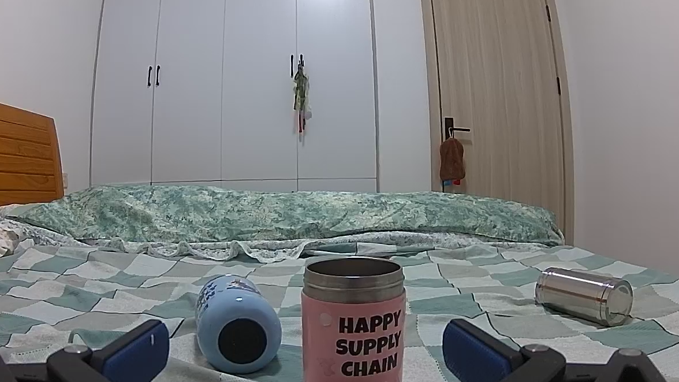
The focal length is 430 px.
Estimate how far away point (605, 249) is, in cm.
198.4
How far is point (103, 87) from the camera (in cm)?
242.9
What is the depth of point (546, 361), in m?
0.09
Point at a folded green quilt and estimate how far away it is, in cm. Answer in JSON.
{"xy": [286, 215], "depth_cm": 123.0}
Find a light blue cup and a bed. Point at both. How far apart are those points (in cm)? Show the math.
Light blue cup: at (237, 324), depth ≈ 38.7 cm
Bed: at (49, 293), depth ≈ 65.8 cm
Gap across the image ≈ 39.7 cm
Depth gap = 65.8 − 38.7 = 27.1 cm
Distance = √(gap across the image² + depth gap²) = √(39.7² + 27.1²) = 48.1 cm
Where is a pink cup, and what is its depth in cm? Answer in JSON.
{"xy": [353, 333], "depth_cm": 30.0}
